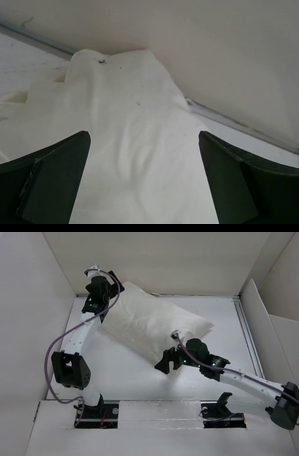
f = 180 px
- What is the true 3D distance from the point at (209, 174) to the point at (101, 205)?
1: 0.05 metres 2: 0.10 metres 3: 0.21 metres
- 3: 0.21 metres
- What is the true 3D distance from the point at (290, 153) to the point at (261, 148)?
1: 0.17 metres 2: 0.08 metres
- 1: 0.17 metres
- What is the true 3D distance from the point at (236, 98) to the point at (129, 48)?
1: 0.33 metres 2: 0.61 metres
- 1: 0.33 metres
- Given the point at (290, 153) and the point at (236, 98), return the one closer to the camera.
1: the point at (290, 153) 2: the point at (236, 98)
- 2: the point at (236, 98)
